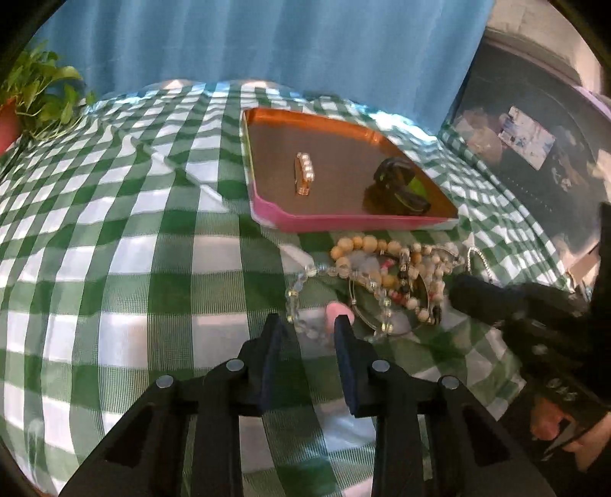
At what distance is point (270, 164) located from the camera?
0.235 meters

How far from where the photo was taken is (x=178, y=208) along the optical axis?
15.9 cm

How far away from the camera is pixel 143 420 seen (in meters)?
0.044

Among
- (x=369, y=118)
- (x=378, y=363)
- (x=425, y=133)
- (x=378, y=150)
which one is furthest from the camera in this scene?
(x=425, y=133)

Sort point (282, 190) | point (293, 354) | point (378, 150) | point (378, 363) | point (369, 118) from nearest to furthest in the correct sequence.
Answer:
point (378, 363) < point (293, 354) < point (282, 190) < point (378, 150) < point (369, 118)

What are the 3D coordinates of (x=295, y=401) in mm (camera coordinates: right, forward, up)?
(-6, 103, -73)

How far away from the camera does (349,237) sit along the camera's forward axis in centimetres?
18.9

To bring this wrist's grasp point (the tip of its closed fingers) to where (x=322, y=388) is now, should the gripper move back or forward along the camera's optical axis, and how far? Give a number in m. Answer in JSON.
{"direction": "back", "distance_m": 0.019}

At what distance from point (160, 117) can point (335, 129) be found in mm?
292

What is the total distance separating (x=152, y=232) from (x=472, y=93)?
2.761ft

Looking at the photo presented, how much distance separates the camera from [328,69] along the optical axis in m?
0.390

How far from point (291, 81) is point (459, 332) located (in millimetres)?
553

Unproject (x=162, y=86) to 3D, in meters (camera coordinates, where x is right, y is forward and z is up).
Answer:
(-0.344, 0.365, 0.410)

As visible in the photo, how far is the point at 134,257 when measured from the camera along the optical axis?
0.409ft

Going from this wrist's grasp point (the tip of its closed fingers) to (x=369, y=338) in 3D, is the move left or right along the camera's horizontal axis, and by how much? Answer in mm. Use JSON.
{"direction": "right", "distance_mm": 40}

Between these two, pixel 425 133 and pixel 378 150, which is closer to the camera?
pixel 378 150

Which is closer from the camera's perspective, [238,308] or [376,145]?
[238,308]

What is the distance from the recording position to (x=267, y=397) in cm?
7.0

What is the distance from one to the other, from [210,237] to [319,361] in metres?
0.106

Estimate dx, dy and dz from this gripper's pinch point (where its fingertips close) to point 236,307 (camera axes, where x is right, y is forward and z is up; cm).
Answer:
(-4.0, -0.3, 0.7)

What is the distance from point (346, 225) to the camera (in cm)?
18.7

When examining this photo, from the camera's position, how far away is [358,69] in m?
0.395

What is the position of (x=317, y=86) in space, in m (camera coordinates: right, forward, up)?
(0.026, 0.424, 0.386)

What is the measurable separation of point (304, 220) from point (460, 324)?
15.5cm

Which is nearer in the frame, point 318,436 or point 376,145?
point 318,436

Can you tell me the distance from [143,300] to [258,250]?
0.083 meters

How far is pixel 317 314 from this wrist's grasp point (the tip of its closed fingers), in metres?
0.012
